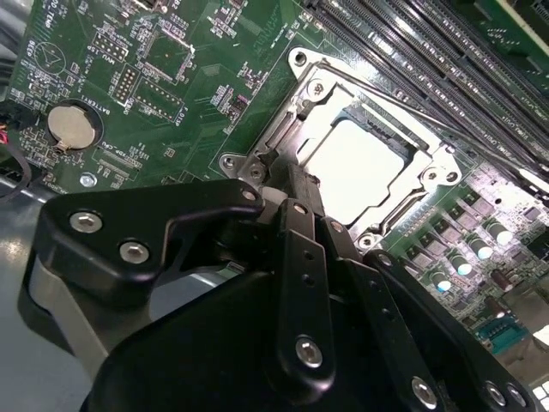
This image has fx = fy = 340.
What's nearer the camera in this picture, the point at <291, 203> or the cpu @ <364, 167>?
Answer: the point at <291, 203>
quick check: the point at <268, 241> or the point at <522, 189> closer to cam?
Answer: the point at <268, 241>
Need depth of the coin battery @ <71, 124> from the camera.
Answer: approximately 14.8 cm
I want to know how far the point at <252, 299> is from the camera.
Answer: approximately 7.9 cm
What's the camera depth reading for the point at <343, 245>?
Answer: approximately 11.5 cm
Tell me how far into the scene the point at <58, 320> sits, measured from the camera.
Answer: approximately 7.1 cm
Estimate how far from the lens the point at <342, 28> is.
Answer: approximately 13.5 cm
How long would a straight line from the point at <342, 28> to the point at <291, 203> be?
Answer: approximately 7.4 cm
